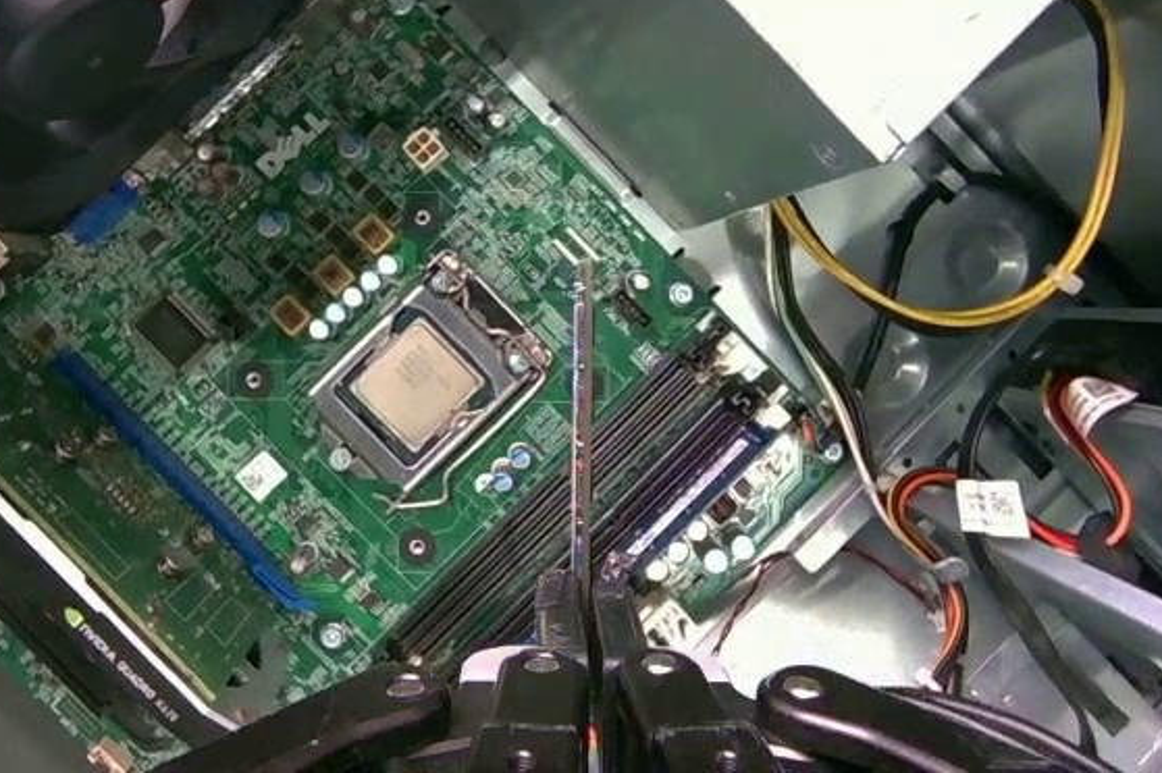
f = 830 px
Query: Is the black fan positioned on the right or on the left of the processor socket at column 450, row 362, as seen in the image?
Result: Left.
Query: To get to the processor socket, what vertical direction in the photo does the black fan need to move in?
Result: Down.
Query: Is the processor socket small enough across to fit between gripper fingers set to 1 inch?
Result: No.
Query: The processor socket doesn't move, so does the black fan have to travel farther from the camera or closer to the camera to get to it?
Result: Farther.
